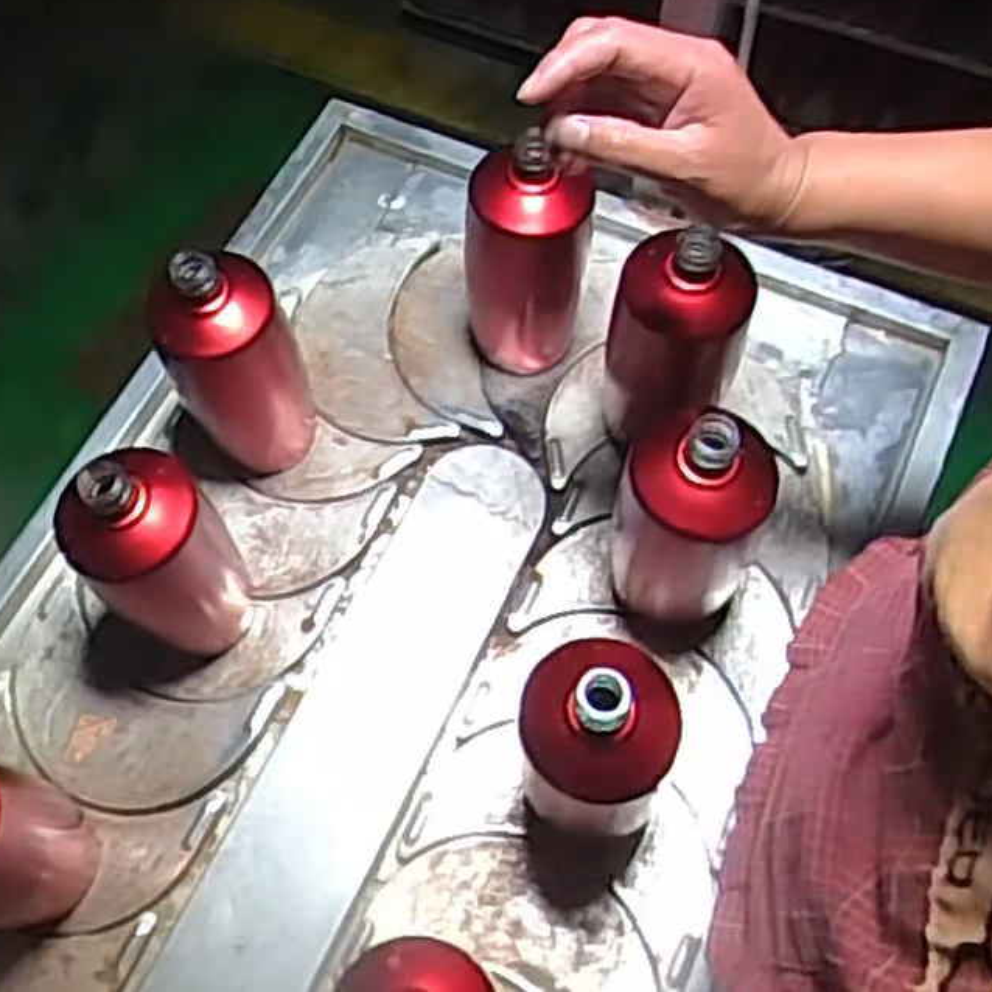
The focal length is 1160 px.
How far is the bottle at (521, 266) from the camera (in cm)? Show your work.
Opposite edges: (537, 129), (513, 375)
Actual size ≈ 16.7 cm
Apparent size = √((537 − 513)² + (375 − 129)²) = 247 px
Depth = focal length × actual size / apparent size = 1160 × 16.7 / 247 = 78.4 cm
